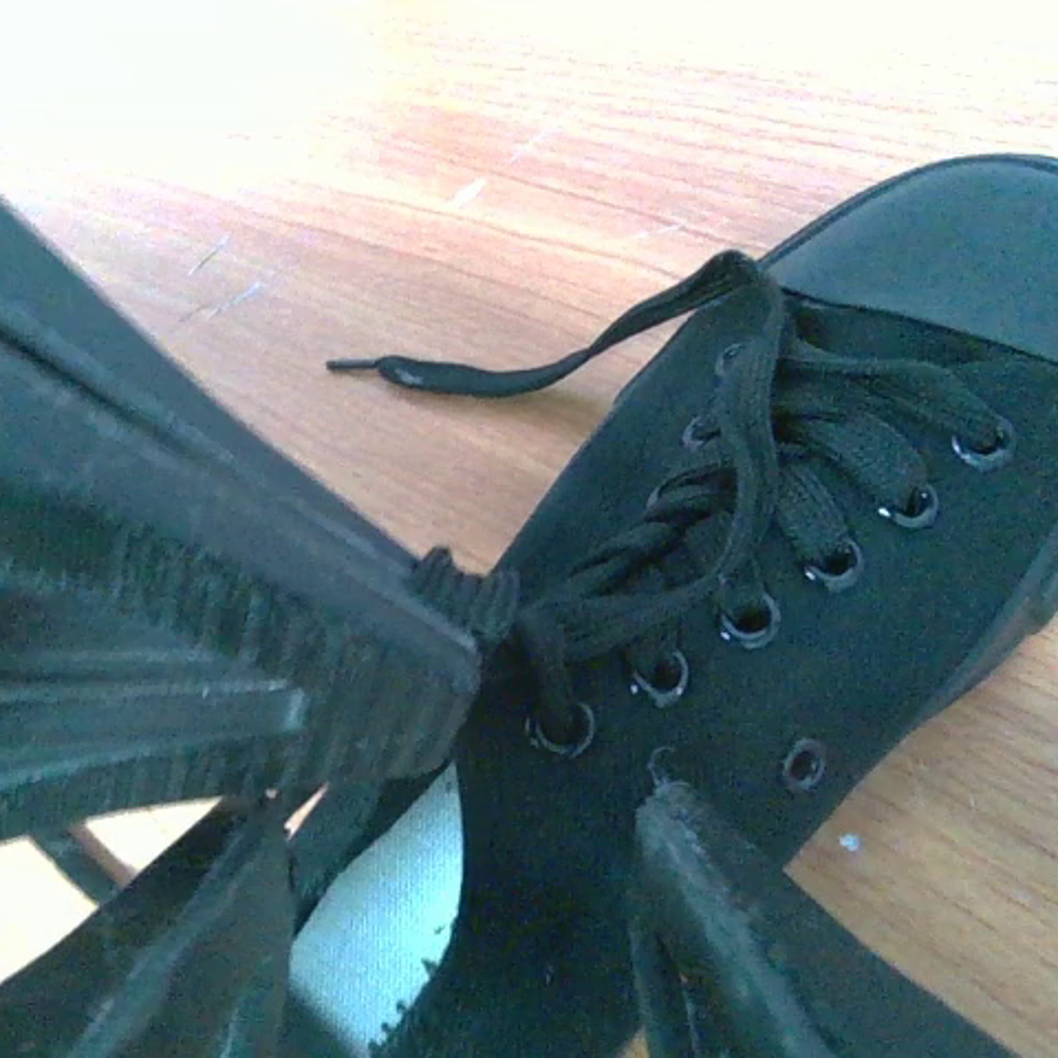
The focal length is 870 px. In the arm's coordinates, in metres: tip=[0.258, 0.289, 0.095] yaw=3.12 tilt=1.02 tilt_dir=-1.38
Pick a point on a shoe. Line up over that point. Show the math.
Shoe: at (858, 479)
Spot straight below the gripper: (460, 833)
Gap right in the image: about 0.054 m
Gap up in the image: about 0.056 m
Image right, in the arm's axes = (cos(yaw), sin(yaw)) = (cos(3.12), sin(3.12)) = (-1.000, 0.022)
Image up, in the arm's axes = (-sin(yaw), cos(yaw)) = (-0.022, -1.000)
Move = gap right * image right + gap up * image up = 0.054 * (-1.000, 0.022) + 0.056 * (-0.022, -1.000) = (-0.055, -0.055) m
New position = tip + move = (0.258, 0.289) + (-0.055, -0.055) = (0.203, 0.234) m
Distance to move = sqrt((-0.055)^2 + (-0.055)^2) = 0.078 m
Lined up before moving (within 0.02 m)? 0.078 >= 0.02, so no
